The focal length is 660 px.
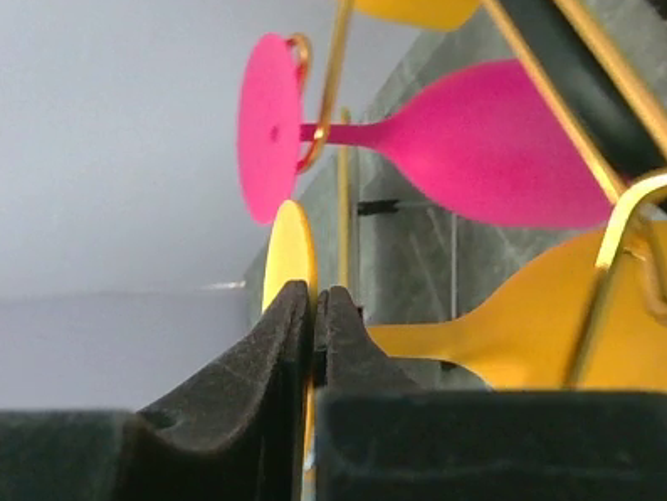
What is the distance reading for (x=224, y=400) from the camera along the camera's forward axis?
8.2 cm

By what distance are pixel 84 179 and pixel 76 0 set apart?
0.27 m

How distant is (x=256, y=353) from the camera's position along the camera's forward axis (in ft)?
0.33

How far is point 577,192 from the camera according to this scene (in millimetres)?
287

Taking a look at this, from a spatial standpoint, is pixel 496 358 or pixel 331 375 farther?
pixel 496 358

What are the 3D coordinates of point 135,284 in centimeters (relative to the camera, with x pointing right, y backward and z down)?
(-30.7, -103.4, 5.3)

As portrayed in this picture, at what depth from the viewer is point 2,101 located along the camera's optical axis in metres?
0.61

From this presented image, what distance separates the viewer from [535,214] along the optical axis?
297 mm

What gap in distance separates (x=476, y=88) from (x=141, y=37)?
0.40 meters

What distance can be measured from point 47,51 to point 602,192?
0.49 meters

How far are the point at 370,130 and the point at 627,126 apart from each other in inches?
6.14

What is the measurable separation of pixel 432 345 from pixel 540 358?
0.03 m

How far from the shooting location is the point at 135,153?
73.5cm

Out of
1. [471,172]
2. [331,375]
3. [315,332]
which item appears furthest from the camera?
[471,172]

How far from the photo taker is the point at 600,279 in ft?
0.43

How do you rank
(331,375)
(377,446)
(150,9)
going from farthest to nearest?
1. (150,9)
2. (331,375)
3. (377,446)

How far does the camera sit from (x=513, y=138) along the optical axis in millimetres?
271

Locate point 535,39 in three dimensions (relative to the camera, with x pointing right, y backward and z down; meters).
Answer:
(0.044, -0.141, -0.046)

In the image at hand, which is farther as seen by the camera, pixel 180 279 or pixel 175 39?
pixel 180 279

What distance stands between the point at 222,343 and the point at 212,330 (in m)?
0.03

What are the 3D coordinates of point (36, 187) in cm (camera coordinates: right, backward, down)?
(-33.7, -74.8, -7.2)

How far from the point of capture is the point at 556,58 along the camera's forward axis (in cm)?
13.7

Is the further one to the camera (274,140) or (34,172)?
(34,172)
